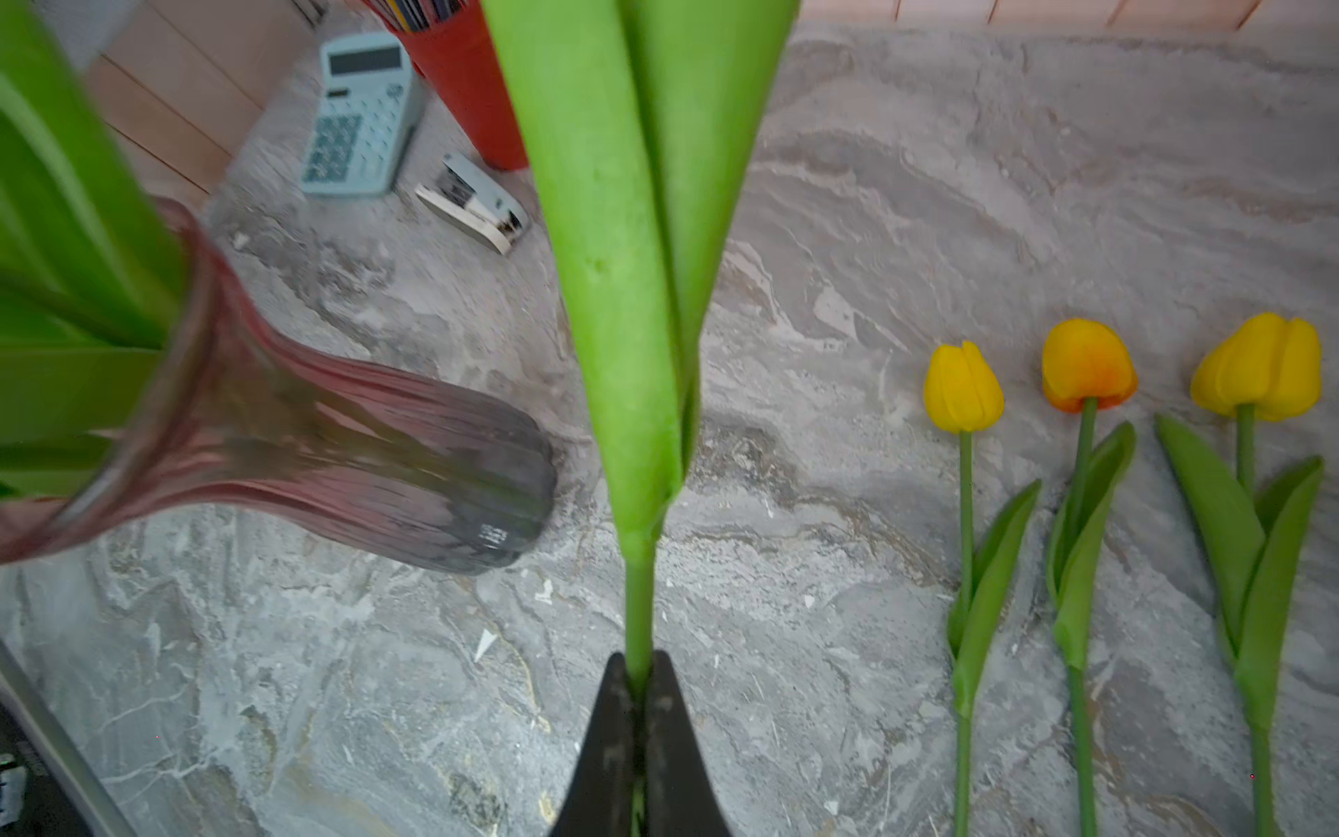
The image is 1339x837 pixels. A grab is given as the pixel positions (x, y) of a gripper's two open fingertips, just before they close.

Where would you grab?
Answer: [[444, 240], [534, 197]]

